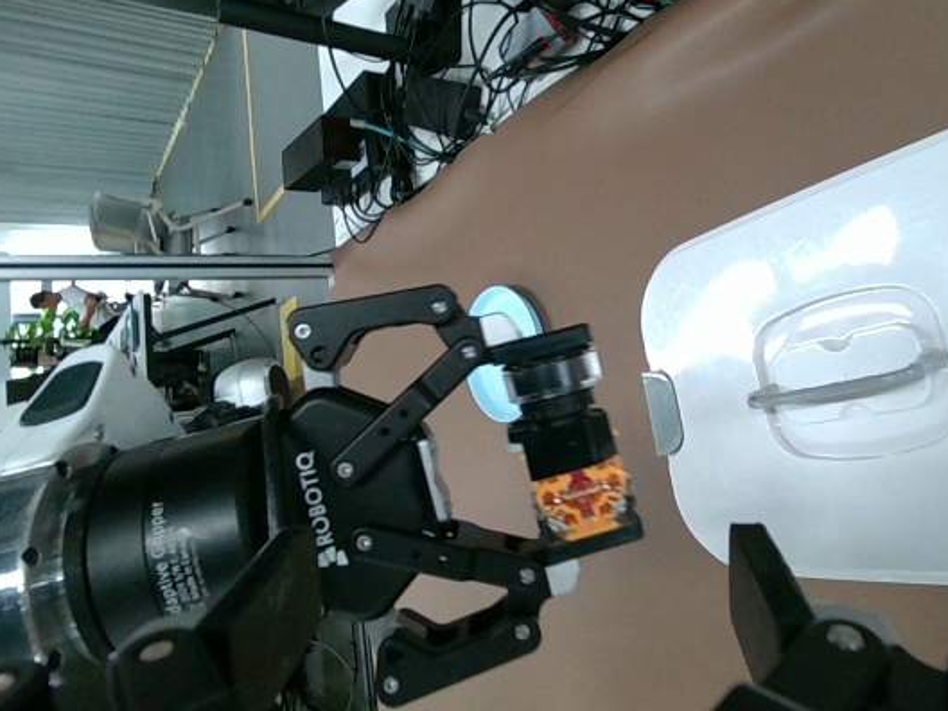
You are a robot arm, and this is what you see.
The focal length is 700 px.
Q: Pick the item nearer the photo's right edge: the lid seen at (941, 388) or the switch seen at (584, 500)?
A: The lid.
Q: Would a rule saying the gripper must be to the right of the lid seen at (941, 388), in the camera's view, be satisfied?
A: No.
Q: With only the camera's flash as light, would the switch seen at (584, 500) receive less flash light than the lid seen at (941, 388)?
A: No.
